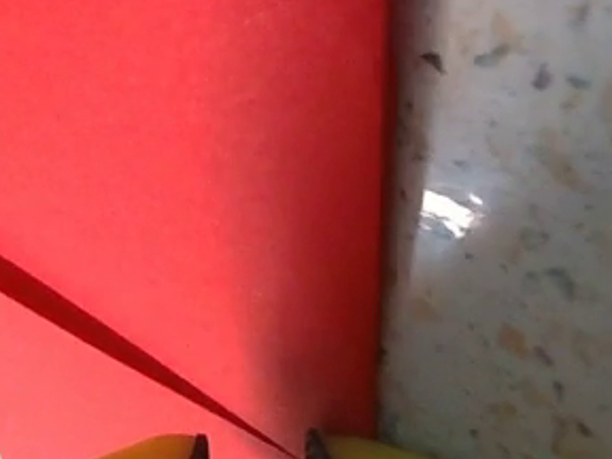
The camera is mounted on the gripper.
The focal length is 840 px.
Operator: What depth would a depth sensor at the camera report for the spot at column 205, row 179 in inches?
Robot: 3.5
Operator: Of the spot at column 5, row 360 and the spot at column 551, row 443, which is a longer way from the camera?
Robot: spot at column 5, row 360
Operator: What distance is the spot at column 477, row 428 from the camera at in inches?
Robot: 3.2
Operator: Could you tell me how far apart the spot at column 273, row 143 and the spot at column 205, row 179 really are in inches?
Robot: 0.5
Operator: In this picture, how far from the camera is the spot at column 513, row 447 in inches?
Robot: 3.1
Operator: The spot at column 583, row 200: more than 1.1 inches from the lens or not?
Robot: yes
